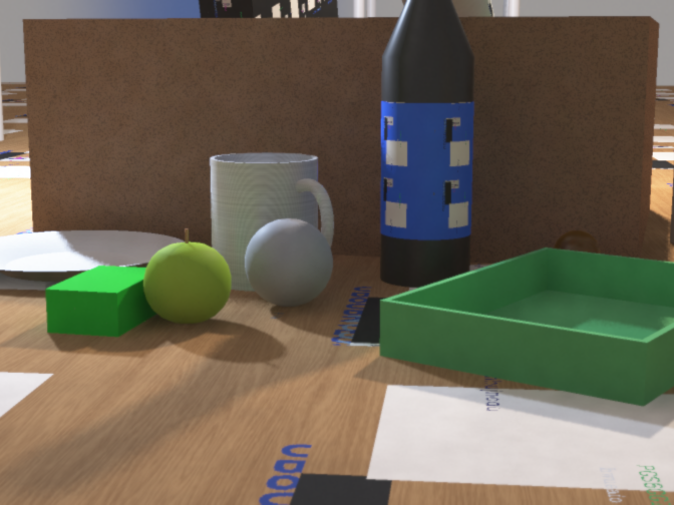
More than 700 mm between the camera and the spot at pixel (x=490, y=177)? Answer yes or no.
Yes.

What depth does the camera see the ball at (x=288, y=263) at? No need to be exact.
Depth: 829 mm.

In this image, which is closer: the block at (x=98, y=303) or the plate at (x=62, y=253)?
The block, I think.

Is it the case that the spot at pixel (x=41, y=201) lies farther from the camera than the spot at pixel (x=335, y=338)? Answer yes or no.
Yes.

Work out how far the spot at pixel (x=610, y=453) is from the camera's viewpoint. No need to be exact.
556 mm.

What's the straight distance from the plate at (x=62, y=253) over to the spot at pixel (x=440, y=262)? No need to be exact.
Just about 366 mm.

